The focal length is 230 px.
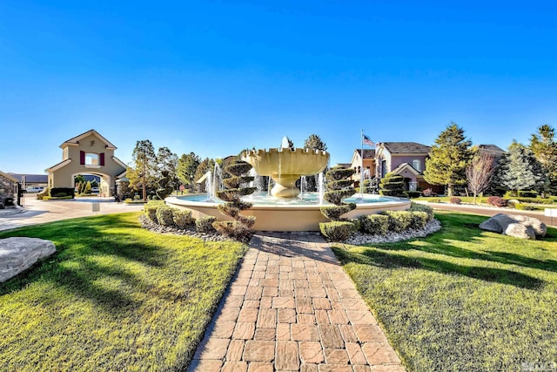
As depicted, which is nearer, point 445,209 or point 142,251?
point 142,251

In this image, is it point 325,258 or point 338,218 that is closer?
point 325,258

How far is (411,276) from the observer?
15.8 feet

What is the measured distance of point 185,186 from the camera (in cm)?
4488

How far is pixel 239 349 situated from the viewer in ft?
9.57

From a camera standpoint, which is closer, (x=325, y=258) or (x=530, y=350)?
(x=530, y=350)

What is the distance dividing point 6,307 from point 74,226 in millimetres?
6895

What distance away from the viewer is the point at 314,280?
483cm

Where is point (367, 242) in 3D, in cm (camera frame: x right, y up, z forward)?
(281, -178, 720)

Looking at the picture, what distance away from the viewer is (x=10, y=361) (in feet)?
8.98

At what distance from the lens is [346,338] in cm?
312

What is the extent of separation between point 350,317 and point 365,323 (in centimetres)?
24

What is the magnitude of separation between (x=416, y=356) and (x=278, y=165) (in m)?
8.13

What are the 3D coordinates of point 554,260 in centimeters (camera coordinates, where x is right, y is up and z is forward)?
(712, -193, 588)

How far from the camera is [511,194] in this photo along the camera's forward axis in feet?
83.0

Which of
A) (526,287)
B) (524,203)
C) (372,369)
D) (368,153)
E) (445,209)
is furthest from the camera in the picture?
(368,153)

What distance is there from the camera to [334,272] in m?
5.20

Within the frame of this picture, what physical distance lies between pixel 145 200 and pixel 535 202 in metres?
37.7

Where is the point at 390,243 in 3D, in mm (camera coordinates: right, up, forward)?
(3536, -1816, 7215)

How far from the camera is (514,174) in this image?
2598 cm

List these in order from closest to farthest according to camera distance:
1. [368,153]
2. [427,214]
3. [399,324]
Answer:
[399,324] → [427,214] → [368,153]

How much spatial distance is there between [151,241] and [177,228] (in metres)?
1.50

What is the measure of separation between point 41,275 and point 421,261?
28.5 feet
